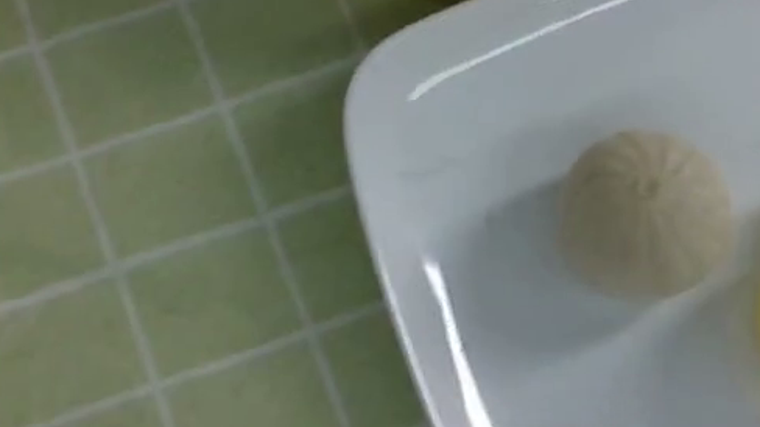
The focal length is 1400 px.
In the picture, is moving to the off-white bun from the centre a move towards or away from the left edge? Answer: away from
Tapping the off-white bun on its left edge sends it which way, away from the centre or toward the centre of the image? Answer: away from the centre
